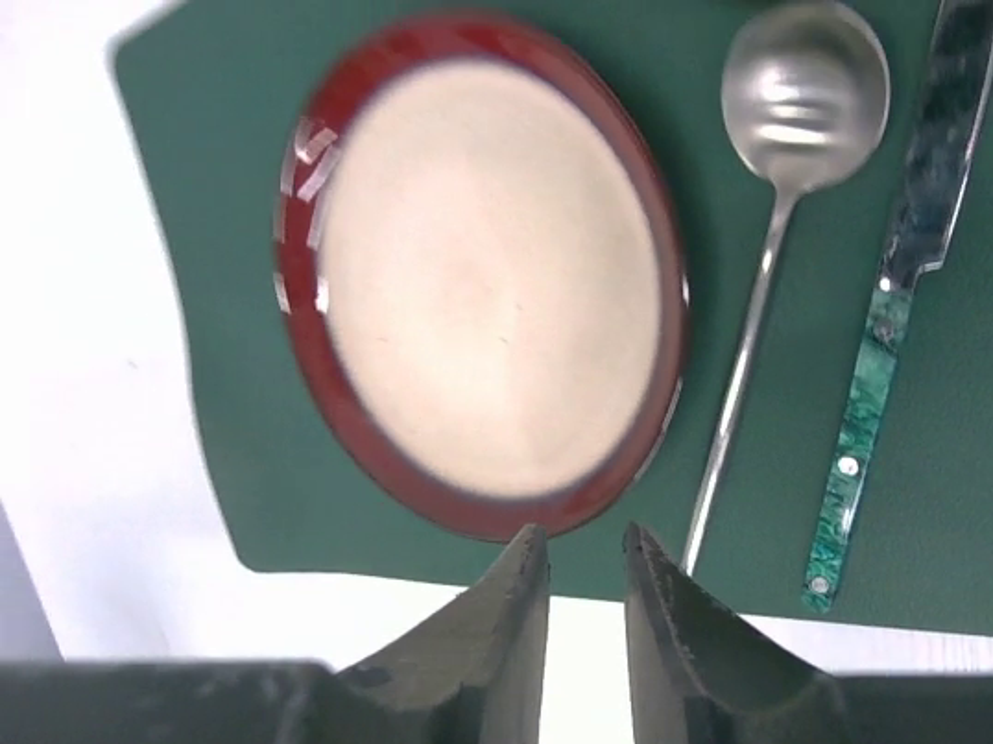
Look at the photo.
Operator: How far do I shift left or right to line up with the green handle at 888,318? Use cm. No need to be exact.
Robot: 9 cm right, roughly.
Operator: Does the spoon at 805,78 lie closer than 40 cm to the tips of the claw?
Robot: yep
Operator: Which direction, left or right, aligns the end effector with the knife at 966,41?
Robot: That's right.
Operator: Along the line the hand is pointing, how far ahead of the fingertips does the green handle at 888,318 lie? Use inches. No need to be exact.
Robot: I'd say 3 in.
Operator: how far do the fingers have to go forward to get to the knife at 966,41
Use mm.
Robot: 126 mm.
